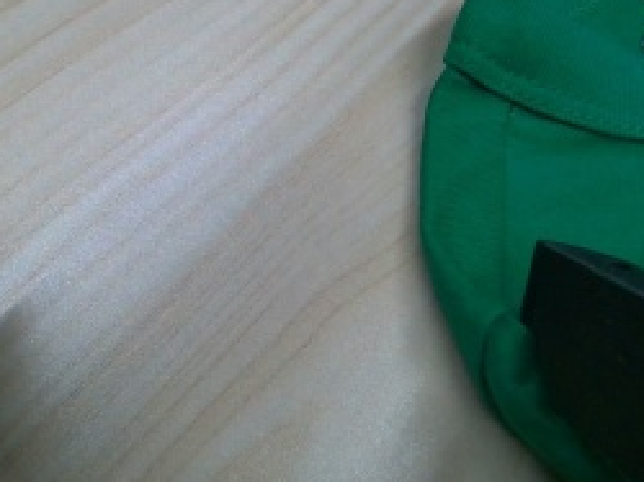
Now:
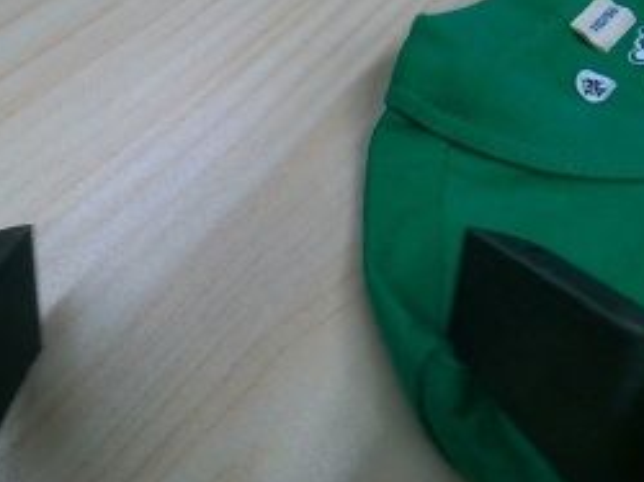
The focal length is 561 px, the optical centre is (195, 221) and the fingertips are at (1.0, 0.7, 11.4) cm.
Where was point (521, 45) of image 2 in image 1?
[586, 4]
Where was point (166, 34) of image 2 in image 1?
out of view
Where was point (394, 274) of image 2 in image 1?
[453, 237]
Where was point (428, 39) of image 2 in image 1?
out of view
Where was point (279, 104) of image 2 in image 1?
[332, 63]
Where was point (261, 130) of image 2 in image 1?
[313, 89]
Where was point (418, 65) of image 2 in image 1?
[481, 22]
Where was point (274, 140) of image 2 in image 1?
[327, 99]
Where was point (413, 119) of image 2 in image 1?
[474, 79]
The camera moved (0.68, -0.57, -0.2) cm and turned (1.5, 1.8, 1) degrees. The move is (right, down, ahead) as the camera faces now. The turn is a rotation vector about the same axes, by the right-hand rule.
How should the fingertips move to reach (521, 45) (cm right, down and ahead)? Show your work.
Same point in image 1: (586, 4)
Lens distortion: small
Without the rotation = (586, 4) rotated by (-1.5, -1.8, -1) degrees = (553, 19)
Parallax in x = 553 - 521 = 32 px
Pixels from centre = 553 - 195 = 358 px
Depth = (focal length · move right - pixels from centre · move ahead) / parallax = (561 · 0.68 - 358 · (-0.2)) / 32 = (381.48 - (-71.6)) / 32 = 453.08 / 32 = 14.2 cm
Right of the camera = (x - centre x) · depth / focal length = (521 - 195) · 14.2 / 561 = 8.3 cm
Down from the camera = (y - centre y) · depth / focal length = (45 - 221) · 14.2 / 561 = -4.5 cm
From the fingertips = (right, down, depth) - fingertips = (8.3, -4.5, 14.2) - (1.0, 0.7, 11.4) = (7.3, -5.2, 2.8) cm
Between the fingers? no
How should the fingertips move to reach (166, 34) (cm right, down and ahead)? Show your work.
Same point in image 1: out of view, so can't triangulate
Depth ≈ 14.2 cm
Right of the camera = (x - centre x) · depth / focal length = (166 - 195) · 14.2 / 561 = -0.7 cm
Down from the camera = (y - centre y) · depth / focal length = (34 - 221) · 14.2 / 561 = -4.7 cm
From the fingertips = (right, down, depth) - fingertips = (-0.7, -4.7, 14.2) - (1.0, 0.7, 11.4) = (-1.7, -5.4, 2.8) cm
Between the fingers? no
